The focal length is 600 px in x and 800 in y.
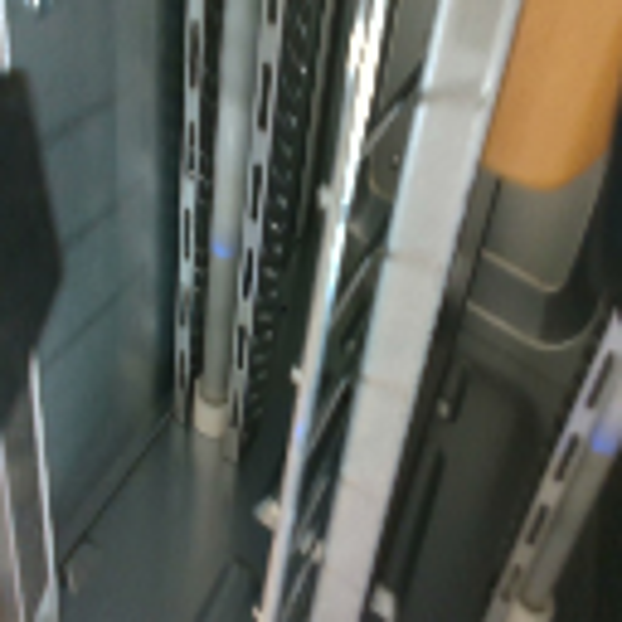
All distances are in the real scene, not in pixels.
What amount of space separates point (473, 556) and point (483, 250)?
0.109 meters

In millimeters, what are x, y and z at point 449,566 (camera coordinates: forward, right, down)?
(223, 51, 71)

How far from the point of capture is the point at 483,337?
11.28 inches

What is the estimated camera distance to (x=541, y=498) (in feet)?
0.579

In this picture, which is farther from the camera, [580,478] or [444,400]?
[444,400]

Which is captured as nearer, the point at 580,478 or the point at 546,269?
the point at 580,478

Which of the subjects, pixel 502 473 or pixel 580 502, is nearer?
pixel 580 502

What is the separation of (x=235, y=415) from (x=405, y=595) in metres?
0.078

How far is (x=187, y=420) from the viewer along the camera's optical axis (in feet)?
0.765

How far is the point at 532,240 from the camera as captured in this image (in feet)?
0.897

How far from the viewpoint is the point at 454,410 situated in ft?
0.860

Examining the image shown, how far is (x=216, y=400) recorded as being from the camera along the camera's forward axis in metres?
0.229

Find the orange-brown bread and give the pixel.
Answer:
[561, 99]

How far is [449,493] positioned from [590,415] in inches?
3.51

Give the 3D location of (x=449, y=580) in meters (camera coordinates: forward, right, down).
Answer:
(0.220, 0.050, 0.074)

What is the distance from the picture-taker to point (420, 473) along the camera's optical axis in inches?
9.64

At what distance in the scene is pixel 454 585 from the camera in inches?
8.63

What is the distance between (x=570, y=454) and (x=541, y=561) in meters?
0.035
